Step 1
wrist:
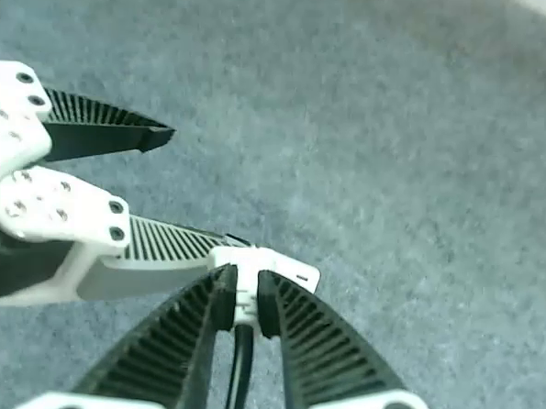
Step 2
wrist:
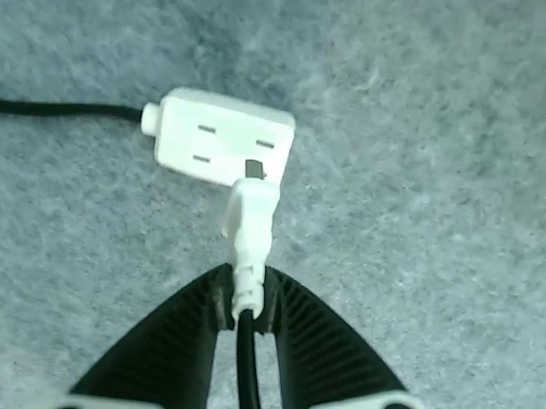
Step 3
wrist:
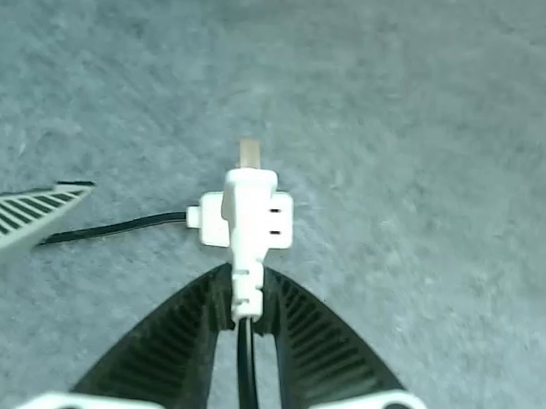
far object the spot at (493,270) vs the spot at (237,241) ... The spot at (493,270)
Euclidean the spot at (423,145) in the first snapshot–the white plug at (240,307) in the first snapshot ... 8.9 inches
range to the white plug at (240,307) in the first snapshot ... 4.7 inches
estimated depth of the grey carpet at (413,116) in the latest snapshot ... 9.4 inches
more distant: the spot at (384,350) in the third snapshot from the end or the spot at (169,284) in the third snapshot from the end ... The spot at (384,350) in the third snapshot from the end
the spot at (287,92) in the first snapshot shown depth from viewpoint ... 12.0 inches
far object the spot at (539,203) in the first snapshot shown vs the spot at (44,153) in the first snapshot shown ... The spot at (539,203) in the first snapshot shown
